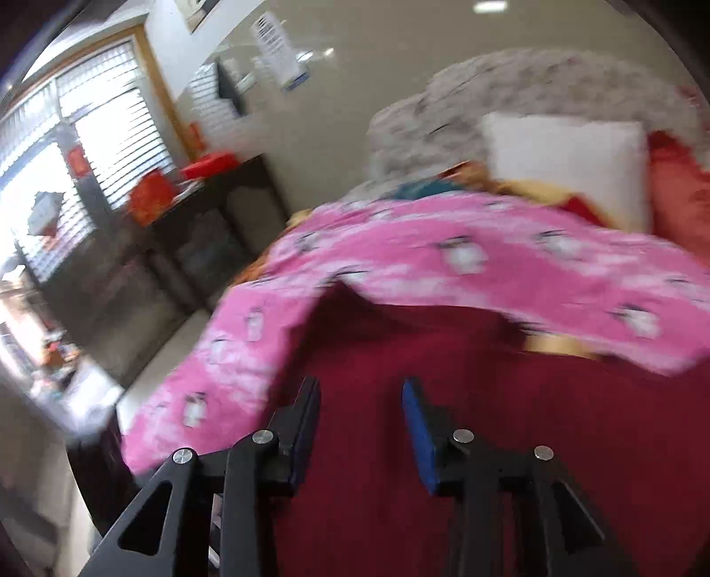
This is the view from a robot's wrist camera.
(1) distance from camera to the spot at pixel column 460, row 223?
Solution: approx. 26.1 centimetres
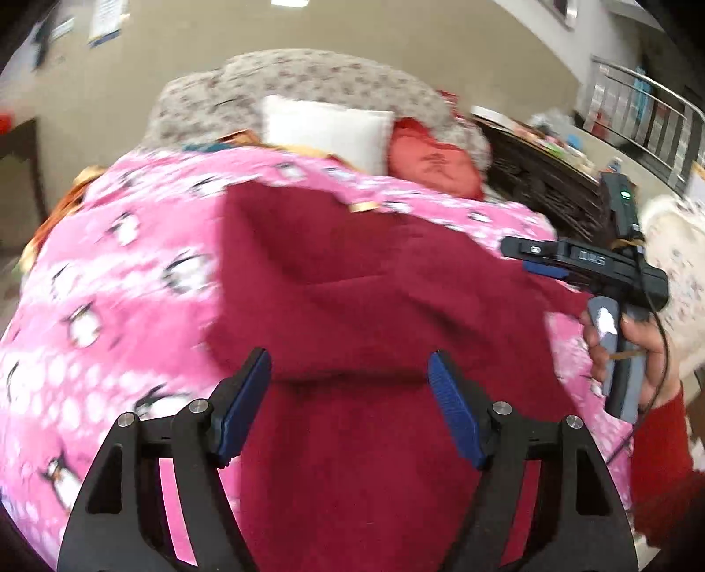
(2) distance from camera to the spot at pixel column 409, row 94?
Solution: approx. 80.5 centimetres
